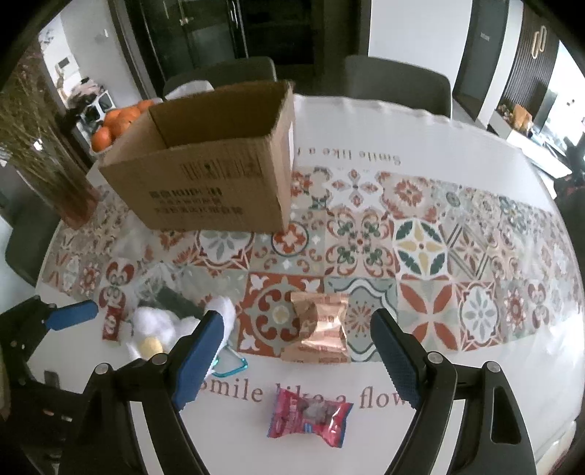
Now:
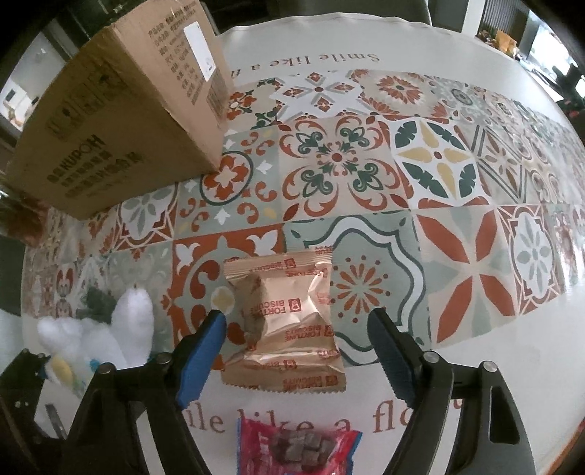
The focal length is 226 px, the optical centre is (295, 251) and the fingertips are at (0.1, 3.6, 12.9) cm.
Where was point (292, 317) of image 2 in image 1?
[329, 325]
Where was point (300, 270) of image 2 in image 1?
[333, 302]
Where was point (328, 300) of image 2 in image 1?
[343, 322]
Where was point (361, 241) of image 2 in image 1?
[365, 293]
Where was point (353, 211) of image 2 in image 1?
[363, 276]
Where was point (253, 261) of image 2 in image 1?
[307, 294]
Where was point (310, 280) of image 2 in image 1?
[338, 308]
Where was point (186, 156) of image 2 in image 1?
[270, 220]
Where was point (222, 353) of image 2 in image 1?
[274, 345]
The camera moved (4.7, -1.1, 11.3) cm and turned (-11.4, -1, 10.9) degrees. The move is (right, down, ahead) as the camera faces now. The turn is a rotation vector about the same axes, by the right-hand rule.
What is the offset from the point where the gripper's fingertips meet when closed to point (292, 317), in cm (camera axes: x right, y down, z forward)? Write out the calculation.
Same point in image 1: (329, 325)
Lens distortion: too large to triangulate
Depth ≈ 10.6 cm
Right of the camera = (x - centre x) × depth / focal length = (292 - 295) × 10.6 / 226 = -0.1 cm
Down from the camera = (y - centre y) × depth / focal length = (317 - 251) × 10.6 / 226 = 3.1 cm
From the fingertips = (right, down, depth) - fingertips = (-0.1, 3.1, 10.6) - (0.1, 3.6, 12.9) = (-0.2, -0.5, -2.3) cm
Would closing now pinch that exact spot? maybe
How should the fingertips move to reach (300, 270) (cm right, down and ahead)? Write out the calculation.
Same point in image 1: (333, 302)
Lens distortion: small
With the camera's turn undone = (333, 302) rotated by (11.4, 1, -10.9) degrees = (341, 248)
Shift in x = 341 - 300 = 41 px
Pixels from centre = 341 - 295 = 46 px
Depth = (focal length × move right - pixels from centre × move ahead) / shift = (226 × 4.7 - 46 × 11.3) / 41 = (1062.2 - 519.8) / 41 = 542.4 / 41 = 13.2 cm
Right of the camera = (x - centre x) × depth / focal length = (300 - 295) × 13.2 / 226 = 0.3 cm
Down from the camera = (y - centre y) × depth / focal length = (270 - 251) × 13.2 / 226 = 1.1 cm
From the fingertips = (right, down, depth) - fingertips = (0.3, 1.1, 13.2) - (0.1, 3.6, 12.9) = (0.2, -2.5, 0.3) cm
Would closing now pinch that exact spot? no
